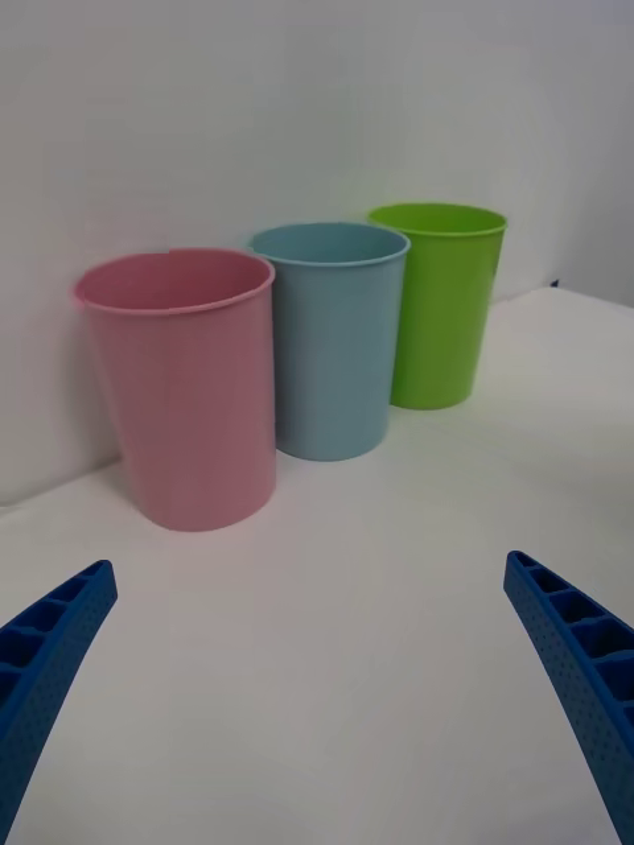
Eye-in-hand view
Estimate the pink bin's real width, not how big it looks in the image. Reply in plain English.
Something like 14.7 centimetres.

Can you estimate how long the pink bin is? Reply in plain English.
Roughly 26.7 centimetres at its longest.

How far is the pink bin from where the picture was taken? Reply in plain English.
About 40.7 centimetres from the camera.

